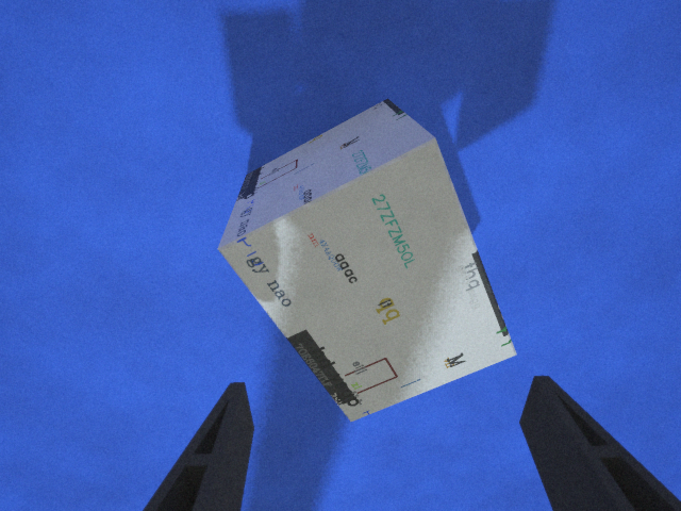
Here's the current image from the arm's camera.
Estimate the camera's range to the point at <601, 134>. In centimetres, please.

18.5

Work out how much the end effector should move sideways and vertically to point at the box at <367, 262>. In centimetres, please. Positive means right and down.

[-0.3, -1.5]

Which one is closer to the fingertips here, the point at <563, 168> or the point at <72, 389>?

point at <563, 168>

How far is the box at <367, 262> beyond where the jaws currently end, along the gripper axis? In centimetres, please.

4.0

